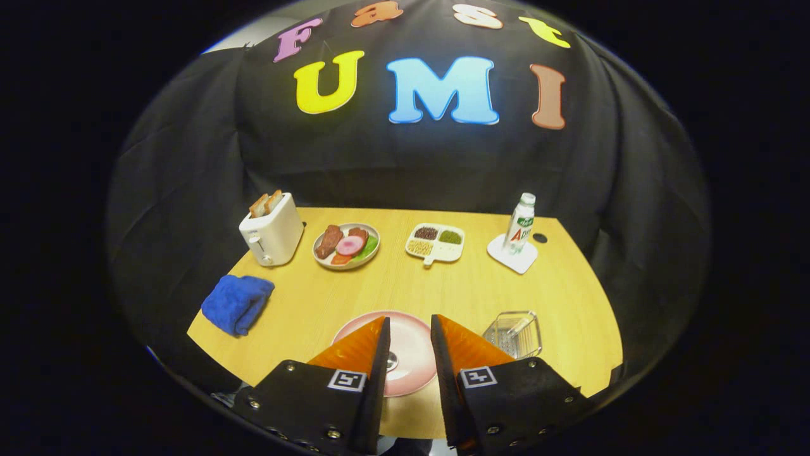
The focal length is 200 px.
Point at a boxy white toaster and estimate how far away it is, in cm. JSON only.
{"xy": [272, 235], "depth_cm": 42.9}
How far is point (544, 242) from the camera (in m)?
0.568
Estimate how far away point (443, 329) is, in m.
0.119
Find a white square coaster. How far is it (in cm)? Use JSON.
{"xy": [512, 261], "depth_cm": 50.1}
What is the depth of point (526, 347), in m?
0.289
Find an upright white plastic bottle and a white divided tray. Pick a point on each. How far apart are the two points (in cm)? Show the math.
Upright white plastic bottle: pixel (521, 223), depth ≈ 45.6 cm
White divided tray: pixel (435, 243), depth ≈ 57.0 cm
Difference across the image ≈ 21.7 cm
Depth difference = 57.0 - 45.6 = 11.4 cm
Straight-line distance = sqrt(difference across the image^2 + depth difference^2) = sqrt(21.7^2 + 11.4^2) = 24.5 cm
